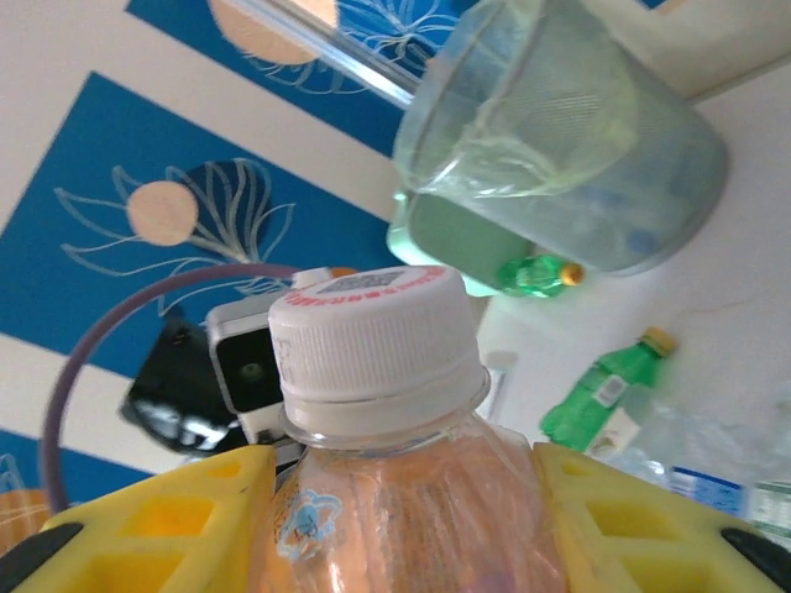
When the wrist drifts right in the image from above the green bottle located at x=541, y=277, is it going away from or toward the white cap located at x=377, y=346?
away from
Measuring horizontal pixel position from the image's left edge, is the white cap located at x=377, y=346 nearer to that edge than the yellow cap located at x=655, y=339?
yes
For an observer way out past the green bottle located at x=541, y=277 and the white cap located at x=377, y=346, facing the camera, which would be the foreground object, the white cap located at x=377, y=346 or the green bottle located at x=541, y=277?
the green bottle
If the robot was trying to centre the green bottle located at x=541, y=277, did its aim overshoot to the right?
no
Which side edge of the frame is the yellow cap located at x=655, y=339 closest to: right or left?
right
